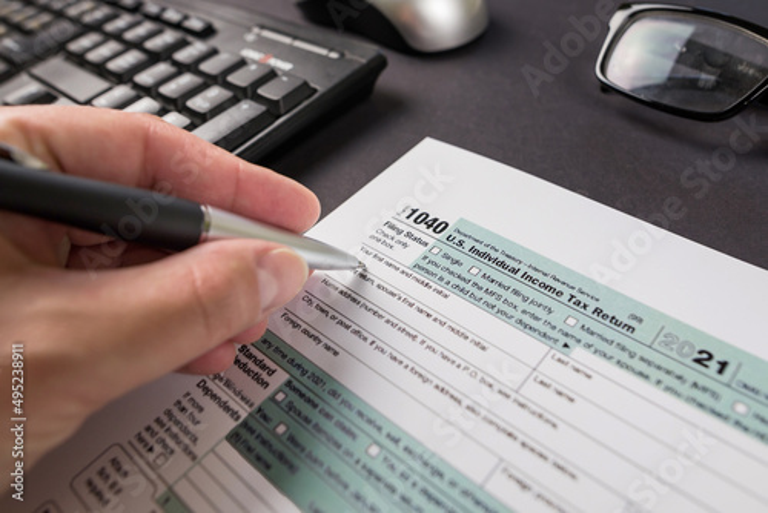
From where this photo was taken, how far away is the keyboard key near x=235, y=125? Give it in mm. 333 mm
